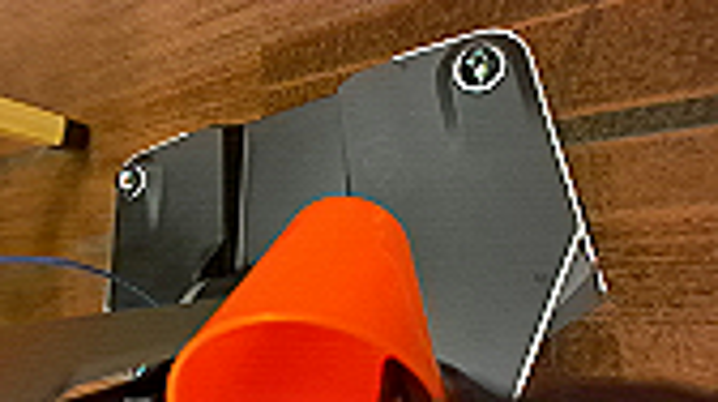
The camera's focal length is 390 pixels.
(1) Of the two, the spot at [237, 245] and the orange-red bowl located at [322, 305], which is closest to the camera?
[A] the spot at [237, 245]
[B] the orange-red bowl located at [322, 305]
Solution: B
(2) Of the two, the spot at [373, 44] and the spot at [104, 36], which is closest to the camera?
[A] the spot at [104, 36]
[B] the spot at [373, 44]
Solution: B
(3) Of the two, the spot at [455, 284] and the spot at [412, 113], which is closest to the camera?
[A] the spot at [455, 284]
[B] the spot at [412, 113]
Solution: A
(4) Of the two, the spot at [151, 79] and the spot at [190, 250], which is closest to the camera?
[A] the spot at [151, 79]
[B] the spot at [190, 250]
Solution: B
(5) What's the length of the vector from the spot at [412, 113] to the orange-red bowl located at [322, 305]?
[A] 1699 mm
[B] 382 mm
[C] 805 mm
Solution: B
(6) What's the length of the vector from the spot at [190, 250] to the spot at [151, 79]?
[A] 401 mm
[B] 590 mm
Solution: B
